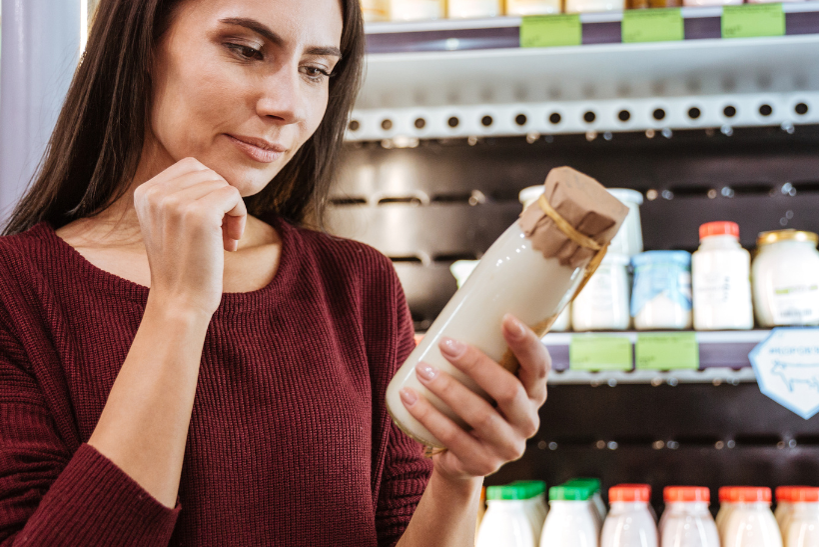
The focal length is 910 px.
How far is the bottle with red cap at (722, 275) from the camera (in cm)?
155.4
